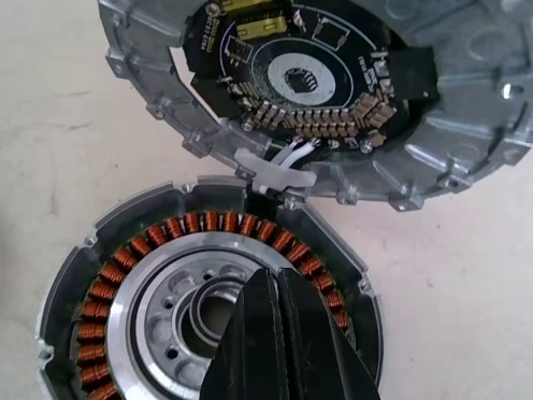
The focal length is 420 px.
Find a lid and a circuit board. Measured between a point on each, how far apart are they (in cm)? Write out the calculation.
Lid: at (391, 90), depth ≈ 8.4 cm
Circuit board: at (289, 59), depth ≈ 8.7 cm
Gap across the image ≈ 2.1 cm
Depth gap = 8.7 - 8.4 = 0.3 cm
Total distance = √(gap across the image² + depth gap²) = √(2.1² + 0.3²) = 2.1 cm
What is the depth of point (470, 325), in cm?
14.0
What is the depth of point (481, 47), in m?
0.06
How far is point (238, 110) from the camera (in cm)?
10.7
